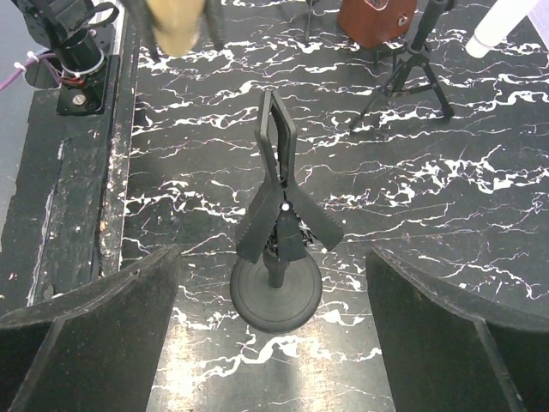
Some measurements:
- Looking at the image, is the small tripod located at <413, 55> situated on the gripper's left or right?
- right
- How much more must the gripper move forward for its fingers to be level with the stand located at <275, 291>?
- 0.102 m
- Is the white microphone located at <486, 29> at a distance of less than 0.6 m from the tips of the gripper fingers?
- yes
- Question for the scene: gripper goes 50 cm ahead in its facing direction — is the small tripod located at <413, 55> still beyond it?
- no
